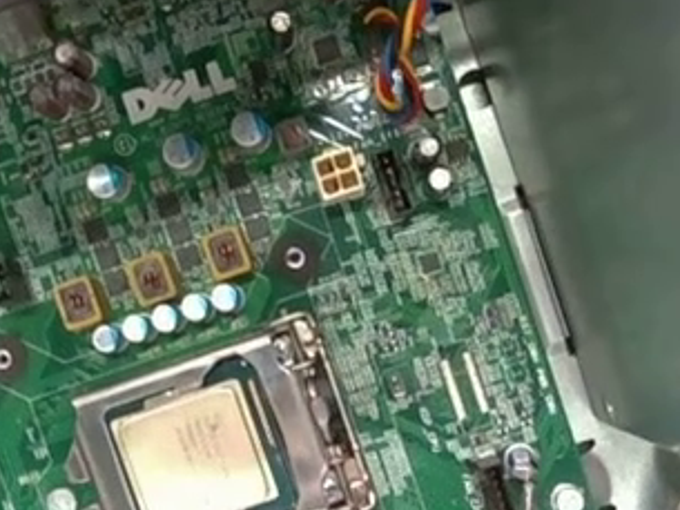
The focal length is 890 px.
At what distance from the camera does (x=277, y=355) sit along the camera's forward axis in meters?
0.208

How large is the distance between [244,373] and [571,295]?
80 millimetres

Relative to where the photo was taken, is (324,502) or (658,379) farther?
(324,502)

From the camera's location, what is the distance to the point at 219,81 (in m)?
0.216

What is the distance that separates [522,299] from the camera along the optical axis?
0.702 ft

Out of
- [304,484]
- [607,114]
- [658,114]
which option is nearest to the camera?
[658,114]

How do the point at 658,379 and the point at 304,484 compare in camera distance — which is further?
the point at 304,484

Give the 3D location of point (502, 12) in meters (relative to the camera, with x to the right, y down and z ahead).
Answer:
(0.034, -0.051, 0.195)

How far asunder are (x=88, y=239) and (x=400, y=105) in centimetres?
8.1

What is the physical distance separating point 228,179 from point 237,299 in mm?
30

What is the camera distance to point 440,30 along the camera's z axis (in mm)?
226

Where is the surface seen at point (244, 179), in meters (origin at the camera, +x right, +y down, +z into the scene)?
(-0.023, -0.018, 0.215)

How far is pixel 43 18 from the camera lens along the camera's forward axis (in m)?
0.211

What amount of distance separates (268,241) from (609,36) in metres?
0.096

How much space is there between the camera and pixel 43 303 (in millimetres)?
212

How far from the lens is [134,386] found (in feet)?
0.682

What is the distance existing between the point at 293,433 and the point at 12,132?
9.9 centimetres

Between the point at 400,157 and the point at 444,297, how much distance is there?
0.035 m

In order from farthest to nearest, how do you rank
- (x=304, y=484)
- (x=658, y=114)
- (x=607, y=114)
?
(x=304, y=484), (x=607, y=114), (x=658, y=114)

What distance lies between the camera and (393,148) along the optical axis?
8.48 inches

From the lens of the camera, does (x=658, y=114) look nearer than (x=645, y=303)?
Yes

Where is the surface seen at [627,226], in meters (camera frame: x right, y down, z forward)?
(0.052, -0.005, 0.162)

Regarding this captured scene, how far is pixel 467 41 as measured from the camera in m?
0.228
